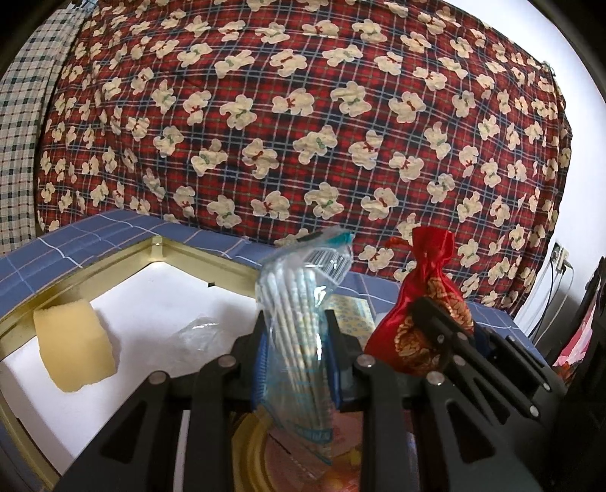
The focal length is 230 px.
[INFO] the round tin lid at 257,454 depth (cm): 8
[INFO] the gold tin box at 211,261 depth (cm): 28
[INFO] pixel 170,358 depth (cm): 16
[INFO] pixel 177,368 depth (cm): 15
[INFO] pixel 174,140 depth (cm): 38
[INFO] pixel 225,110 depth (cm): 35
